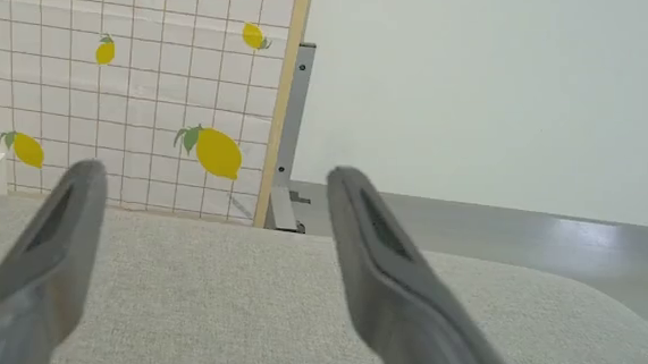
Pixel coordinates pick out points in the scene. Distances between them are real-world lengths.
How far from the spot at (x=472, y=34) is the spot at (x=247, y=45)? 455 mm
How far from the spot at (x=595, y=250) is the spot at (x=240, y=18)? 924 mm
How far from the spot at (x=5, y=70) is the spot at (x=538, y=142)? 1014 mm
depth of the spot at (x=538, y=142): 1223 mm
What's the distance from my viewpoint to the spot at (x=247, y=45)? 862 mm
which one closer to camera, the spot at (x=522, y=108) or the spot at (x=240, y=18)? the spot at (x=240, y=18)
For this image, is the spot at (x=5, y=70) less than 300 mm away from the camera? no
